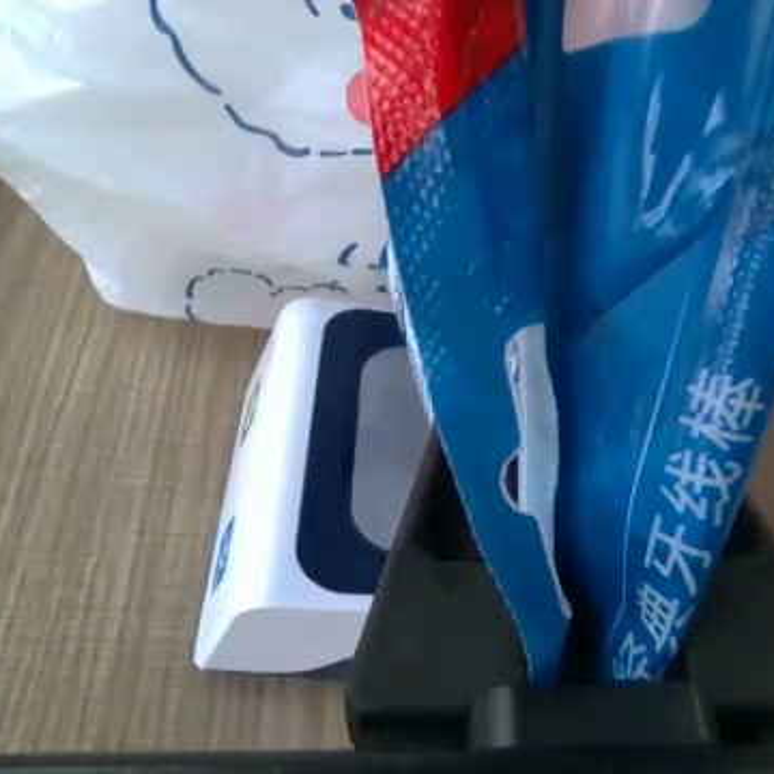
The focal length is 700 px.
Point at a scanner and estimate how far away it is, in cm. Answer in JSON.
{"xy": [310, 517], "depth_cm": 15.4}
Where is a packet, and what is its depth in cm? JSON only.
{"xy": [635, 302], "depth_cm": 6.2}
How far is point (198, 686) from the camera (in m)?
0.172
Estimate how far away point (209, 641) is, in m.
0.164
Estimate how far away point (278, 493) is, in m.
0.155
